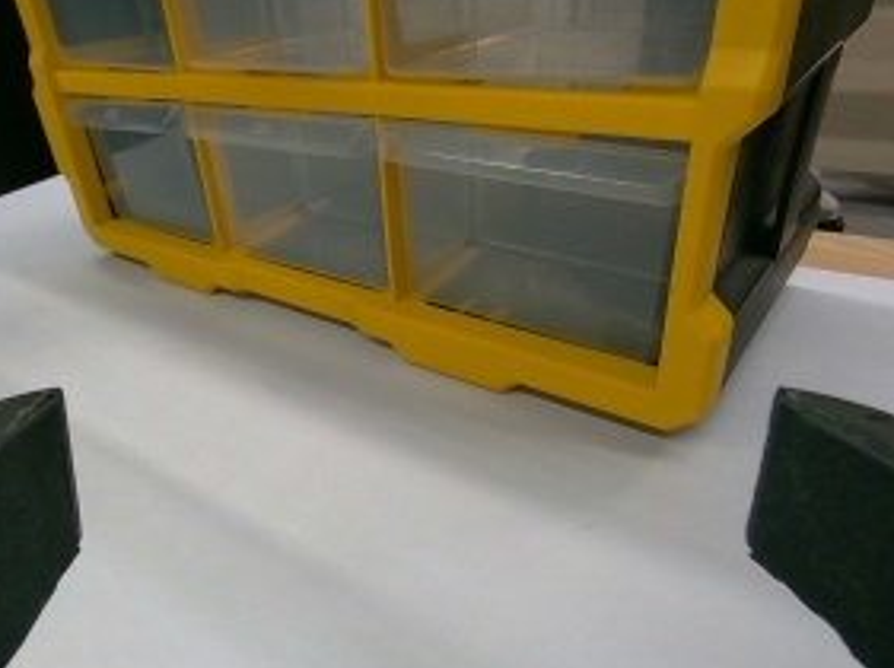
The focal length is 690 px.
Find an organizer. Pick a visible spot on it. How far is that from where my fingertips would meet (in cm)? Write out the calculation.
Where the fingertips would meet: at (403, 405), depth ≈ 11.2 cm
Organizer: at (478, 167), depth ≈ 24.4 cm
Forward = object depth - fingertip depth = 24.4 - 11.2 = 13.2 cm
Right of the fingertips ≈ 3.7 cm
Down from the fingertips ≈ -7.6 cm
Straight-line distance = sqrt(forward^2 + right^2 + down^2) = sqrt(13.2^2 + 3.7^2 + (-7.6)^2) = 15.7 cm
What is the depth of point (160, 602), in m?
0.218
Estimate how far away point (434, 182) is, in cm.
27.5
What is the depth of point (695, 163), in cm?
19.8
